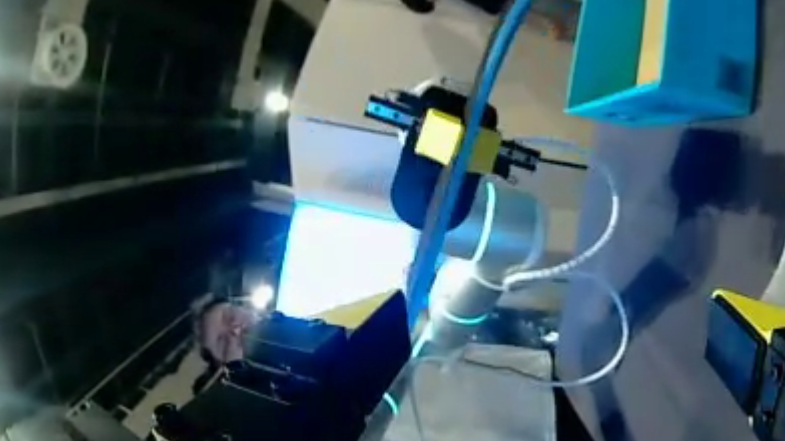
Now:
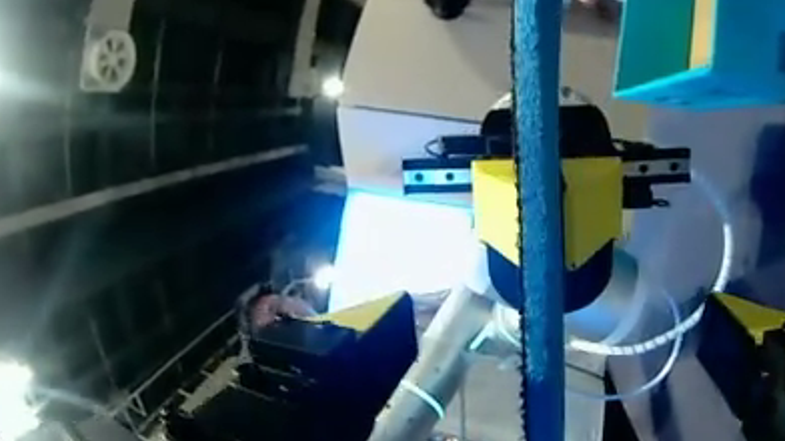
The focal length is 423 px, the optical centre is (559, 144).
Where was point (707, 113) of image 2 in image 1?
[649, 128]
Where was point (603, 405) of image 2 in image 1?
[554, 410]
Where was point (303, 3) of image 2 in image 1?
[251, 13]
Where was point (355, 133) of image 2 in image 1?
[305, 146]
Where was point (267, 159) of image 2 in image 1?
[206, 171]
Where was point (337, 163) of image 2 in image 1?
[278, 178]
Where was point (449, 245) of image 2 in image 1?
[392, 261]
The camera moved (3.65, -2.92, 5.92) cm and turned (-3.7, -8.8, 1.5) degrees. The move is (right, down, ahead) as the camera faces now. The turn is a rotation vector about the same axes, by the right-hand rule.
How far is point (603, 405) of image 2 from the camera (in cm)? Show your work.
Match in image 1: (554, 410)
Lens distortion: too large to triangulate
Depth ≈ 81.8 cm
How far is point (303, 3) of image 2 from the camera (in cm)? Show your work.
Match in image 1: (251, 13)
Lens distortion: too large to triangulate
Depth ≈ 412.4 cm
